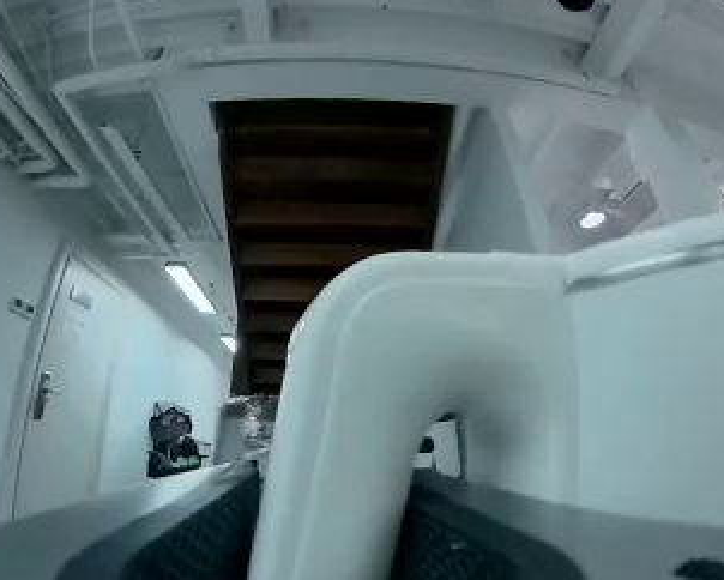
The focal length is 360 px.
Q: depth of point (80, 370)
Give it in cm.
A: I'd say 238.8 centimetres.
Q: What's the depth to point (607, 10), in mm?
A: Close to 1397 millimetres.
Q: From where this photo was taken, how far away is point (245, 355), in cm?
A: It's about 275.6 centimetres away.
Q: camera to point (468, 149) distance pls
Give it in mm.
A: Point (468, 149) sits about 2013 millimetres away.
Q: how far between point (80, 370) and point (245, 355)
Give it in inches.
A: Best guess: 55.3 inches.
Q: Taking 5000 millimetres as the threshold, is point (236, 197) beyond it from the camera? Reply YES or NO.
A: NO
